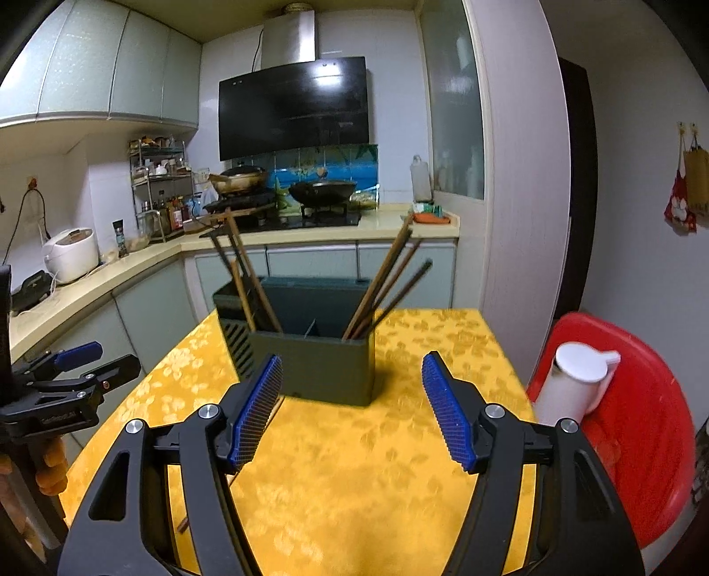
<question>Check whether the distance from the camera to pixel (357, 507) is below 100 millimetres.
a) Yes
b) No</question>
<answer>b</answer>
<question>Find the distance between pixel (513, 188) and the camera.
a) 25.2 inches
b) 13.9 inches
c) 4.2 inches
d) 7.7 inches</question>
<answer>a</answer>
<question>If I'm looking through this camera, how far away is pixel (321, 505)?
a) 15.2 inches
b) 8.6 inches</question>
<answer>b</answer>
